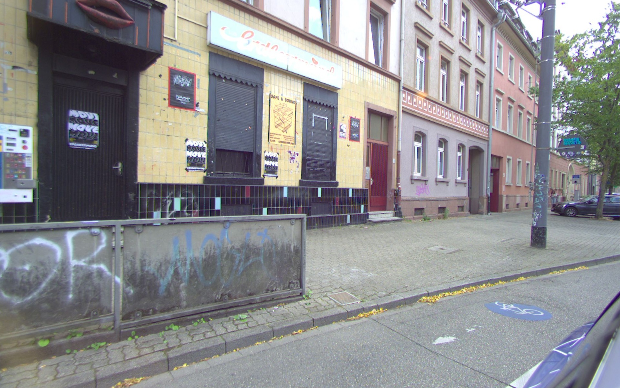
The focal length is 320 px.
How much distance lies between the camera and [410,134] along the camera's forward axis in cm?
1248

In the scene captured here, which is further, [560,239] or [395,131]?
[395,131]

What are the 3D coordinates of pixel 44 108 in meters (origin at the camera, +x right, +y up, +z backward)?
(-4.02, 1.21, -4.92)

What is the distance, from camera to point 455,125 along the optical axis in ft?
49.5

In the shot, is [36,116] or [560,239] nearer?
[36,116]

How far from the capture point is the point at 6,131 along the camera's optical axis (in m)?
4.29

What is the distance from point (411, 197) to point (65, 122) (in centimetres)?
1099

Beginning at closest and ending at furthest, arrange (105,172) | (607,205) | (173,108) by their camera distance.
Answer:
(105,172)
(173,108)
(607,205)

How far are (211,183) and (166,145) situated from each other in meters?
1.12

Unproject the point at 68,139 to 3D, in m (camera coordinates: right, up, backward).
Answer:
(-3.91, 0.80, -5.28)

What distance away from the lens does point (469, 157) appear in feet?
54.6

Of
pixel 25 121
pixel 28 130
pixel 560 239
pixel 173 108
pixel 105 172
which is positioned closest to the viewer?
pixel 28 130

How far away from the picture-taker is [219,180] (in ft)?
22.5

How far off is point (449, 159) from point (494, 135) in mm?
6452

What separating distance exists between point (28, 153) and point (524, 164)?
92.0 feet

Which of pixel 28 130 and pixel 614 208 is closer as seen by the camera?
pixel 28 130

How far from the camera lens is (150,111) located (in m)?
5.98

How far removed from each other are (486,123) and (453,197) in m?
5.90

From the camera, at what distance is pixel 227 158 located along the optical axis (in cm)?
733

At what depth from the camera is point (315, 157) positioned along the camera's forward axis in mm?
8973

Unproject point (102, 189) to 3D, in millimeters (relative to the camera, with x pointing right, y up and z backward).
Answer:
(-3600, 7, -5664)

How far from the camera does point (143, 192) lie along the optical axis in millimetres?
5842

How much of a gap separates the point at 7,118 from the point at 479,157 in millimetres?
20223
